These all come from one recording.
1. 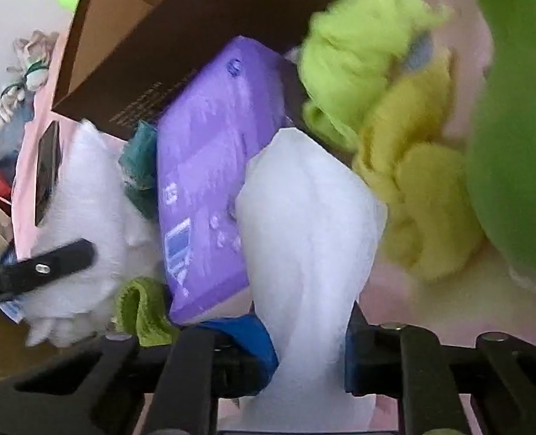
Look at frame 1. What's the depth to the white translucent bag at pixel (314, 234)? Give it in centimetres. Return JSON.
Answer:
{"value_cm": 12.2}
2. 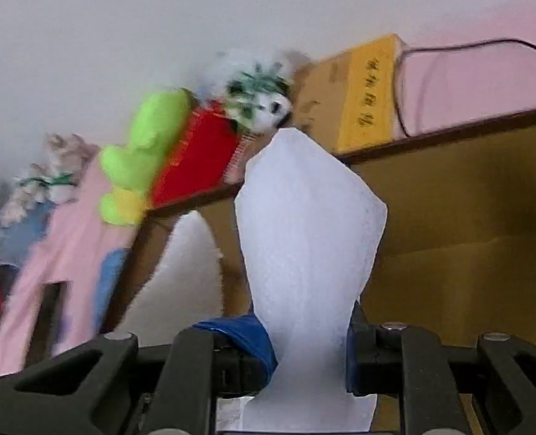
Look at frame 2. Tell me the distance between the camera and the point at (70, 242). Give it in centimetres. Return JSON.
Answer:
{"value_cm": 68.9}
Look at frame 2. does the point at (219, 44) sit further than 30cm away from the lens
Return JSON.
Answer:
{"value": true}
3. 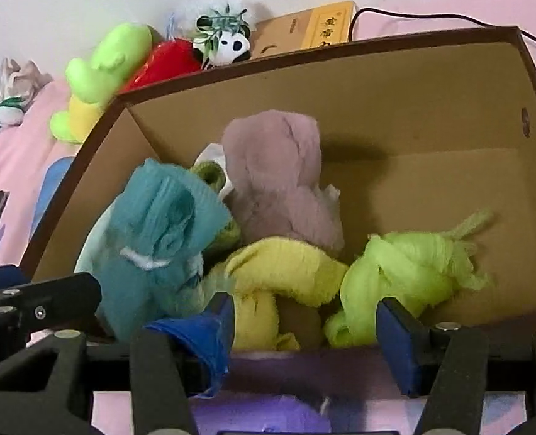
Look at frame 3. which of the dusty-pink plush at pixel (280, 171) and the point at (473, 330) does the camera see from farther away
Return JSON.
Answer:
{"value": "dusty-pink plush at pixel (280, 171)"}
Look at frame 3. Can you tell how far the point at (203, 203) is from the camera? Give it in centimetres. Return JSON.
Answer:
{"value_cm": 23.6}
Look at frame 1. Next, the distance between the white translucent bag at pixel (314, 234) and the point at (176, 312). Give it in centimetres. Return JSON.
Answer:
{"value_cm": 17.3}
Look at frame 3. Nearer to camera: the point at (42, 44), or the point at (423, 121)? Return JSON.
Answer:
{"value": "point at (423, 121)"}
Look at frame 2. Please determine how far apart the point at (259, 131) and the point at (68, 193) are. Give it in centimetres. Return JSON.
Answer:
{"value_cm": 42.3}
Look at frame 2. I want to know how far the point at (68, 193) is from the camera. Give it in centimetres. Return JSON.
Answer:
{"value_cm": 77.1}
